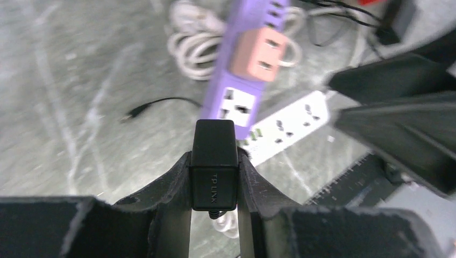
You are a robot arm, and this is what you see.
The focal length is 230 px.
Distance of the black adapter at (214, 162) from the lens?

0.118 meters.

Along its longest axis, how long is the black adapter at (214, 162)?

0.055 meters.

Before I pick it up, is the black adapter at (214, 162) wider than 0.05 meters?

Nope.

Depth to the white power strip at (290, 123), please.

0.304 meters.

